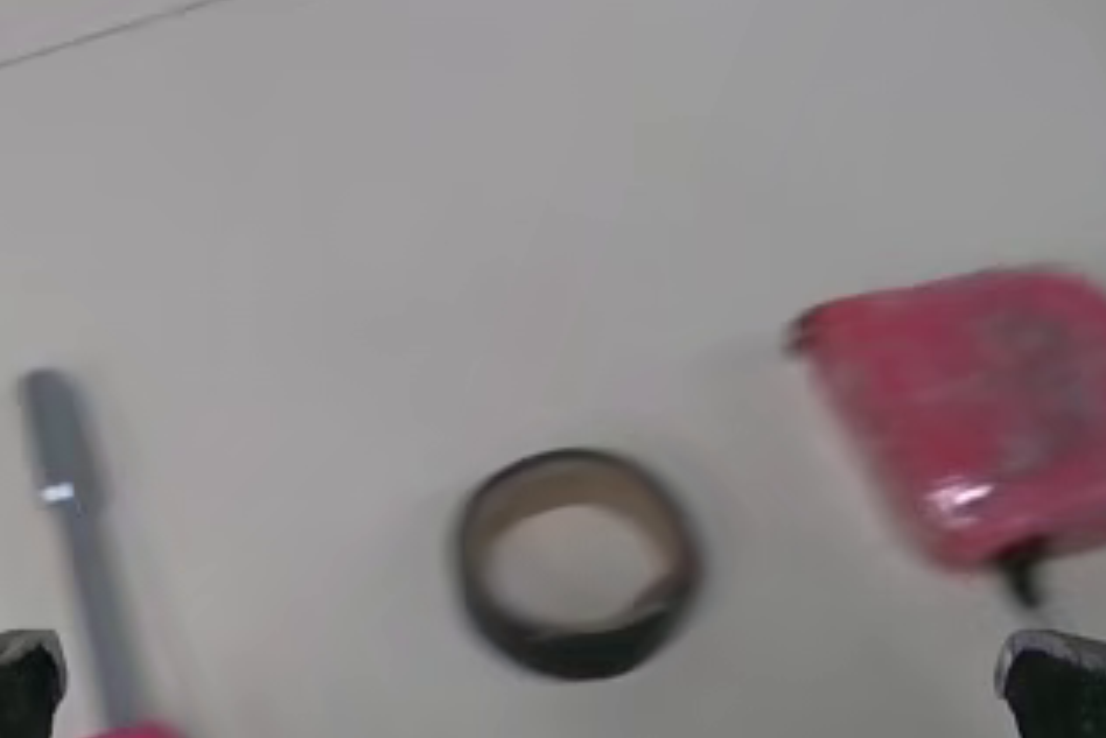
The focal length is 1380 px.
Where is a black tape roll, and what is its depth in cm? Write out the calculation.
Pixel: (575, 477)
Edges: (490, 479), (655, 644)
Size in pixels = sqrt((655 - 490)^2 + (644 - 479)^2) = 233 px
Physical size: about 4.2 cm
Distance = focal length * physical size / size in pixels = 1380 * 4.2 / 233 = 24.9 cm
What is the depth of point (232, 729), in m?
0.228
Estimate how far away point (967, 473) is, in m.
0.231
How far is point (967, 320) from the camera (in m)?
0.242
